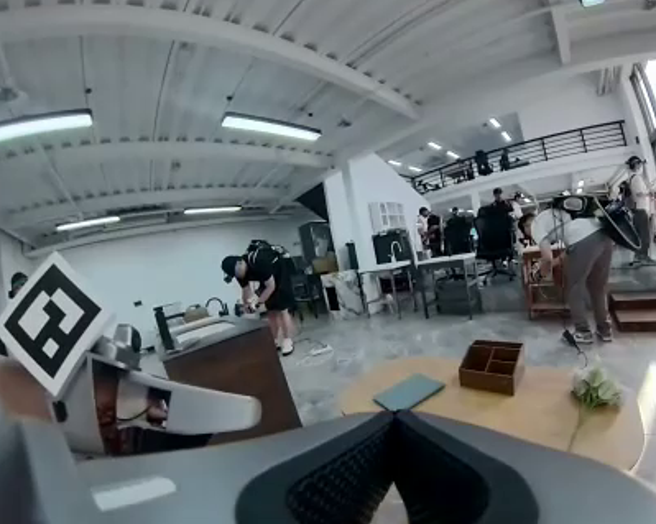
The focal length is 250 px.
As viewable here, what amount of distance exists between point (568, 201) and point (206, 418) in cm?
201.2

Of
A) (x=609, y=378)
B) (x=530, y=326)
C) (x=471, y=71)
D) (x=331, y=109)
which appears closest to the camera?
(x=609, y=378)

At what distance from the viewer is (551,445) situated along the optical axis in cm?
30.9

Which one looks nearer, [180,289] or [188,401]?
[188,401]

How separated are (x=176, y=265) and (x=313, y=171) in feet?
11.06

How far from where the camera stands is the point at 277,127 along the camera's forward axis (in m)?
2.50

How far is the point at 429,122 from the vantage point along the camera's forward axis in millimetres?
2794

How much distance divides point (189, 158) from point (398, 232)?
10.841ft

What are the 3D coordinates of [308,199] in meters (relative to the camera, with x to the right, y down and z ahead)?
(-0.450, -1.356, 5.493)

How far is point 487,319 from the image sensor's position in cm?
230.4

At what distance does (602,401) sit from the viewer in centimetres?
30.9

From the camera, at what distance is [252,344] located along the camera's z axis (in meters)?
1.04

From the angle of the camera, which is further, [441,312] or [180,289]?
[180,289]

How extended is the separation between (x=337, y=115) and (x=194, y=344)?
10.259 feet

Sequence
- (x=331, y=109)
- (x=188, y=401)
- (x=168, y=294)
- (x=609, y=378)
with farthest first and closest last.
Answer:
1. (x=168, y=294)
2. (x=331, y=109)
3. (x=609, y=378)
4. (x=188, y=401)

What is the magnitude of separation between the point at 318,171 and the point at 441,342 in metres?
3.84

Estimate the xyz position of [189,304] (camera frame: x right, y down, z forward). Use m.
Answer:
(-2.941, 0.830, 5.137)

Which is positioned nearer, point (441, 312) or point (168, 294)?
point (441, 312)

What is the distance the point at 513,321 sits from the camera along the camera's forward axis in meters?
2.00

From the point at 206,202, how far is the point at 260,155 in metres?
2.22

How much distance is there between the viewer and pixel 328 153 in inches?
168.93

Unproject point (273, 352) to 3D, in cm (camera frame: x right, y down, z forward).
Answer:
(-25.5, 39.8, 109.3)

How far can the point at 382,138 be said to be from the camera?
3450 mm
